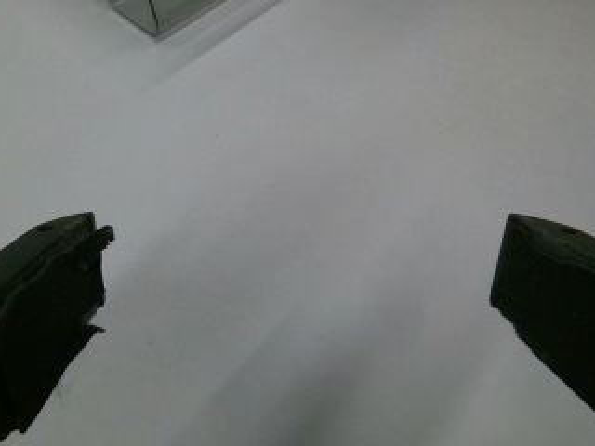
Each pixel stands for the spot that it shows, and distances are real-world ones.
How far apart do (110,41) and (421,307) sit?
213 millimetres

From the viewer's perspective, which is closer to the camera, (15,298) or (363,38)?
(15,298)

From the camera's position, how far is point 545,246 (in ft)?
0.268

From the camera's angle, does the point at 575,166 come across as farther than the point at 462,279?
Yes

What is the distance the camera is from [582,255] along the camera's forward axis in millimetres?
75

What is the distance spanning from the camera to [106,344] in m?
0.142

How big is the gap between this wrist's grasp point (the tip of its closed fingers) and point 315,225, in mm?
55

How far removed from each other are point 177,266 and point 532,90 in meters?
0.191

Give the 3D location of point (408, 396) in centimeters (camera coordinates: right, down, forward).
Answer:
(3.7, 5.9, 13.8)

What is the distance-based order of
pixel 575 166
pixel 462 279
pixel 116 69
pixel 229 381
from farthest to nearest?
pixel 116 69 > pixel 575 166 > pixel 462 279 > pixel 229 381

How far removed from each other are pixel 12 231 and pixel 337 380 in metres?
0.146

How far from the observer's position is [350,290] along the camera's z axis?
0.155 meters

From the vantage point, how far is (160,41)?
220 millimetres

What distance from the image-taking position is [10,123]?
0.190 m

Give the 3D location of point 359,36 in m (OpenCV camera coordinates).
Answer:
(0.034, -0.103, 0.224)

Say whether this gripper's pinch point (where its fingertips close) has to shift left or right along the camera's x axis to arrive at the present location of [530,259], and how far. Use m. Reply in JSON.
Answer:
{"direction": "right", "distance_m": 0.046}

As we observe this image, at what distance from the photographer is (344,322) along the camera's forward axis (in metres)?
0.149

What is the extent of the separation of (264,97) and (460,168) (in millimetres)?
98

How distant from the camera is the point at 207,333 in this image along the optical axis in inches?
5.74

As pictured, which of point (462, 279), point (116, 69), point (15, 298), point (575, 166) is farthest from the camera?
point (116, 69)

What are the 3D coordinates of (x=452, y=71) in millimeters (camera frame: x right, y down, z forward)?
(79, -78, 213)

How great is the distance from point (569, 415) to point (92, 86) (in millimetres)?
247

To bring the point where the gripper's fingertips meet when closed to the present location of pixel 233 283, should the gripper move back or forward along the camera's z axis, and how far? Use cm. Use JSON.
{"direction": "forward", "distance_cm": 4.1}

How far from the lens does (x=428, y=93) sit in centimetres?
20.5

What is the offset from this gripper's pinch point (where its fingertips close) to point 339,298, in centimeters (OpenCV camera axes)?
(1.4, 2.1, 4.0)

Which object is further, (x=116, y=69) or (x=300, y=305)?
(x=116, y=69)

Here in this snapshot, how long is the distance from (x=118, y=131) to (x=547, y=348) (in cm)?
18.6
